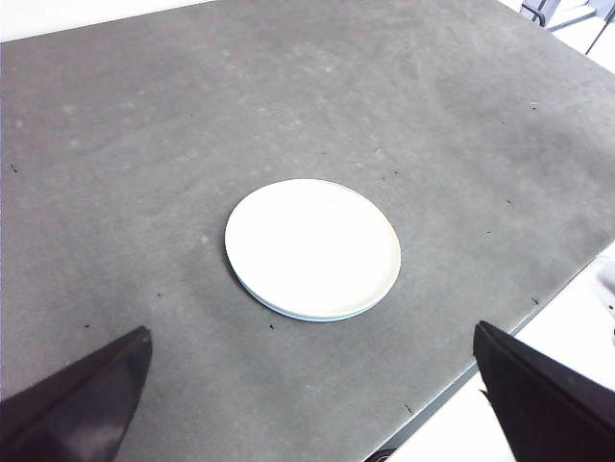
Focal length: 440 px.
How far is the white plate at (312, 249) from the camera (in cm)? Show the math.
True size ≈ 20.5 cm
Edge pixels: (227, 250), (400, 250)
Size in the image = 400 − 227 = 173 px
Depth = focal length × true size / size in the image = 440 × 20.5 / 173 = 52.1 cm
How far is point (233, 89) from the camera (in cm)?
69.2
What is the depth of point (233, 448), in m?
0.387
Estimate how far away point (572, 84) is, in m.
0.848
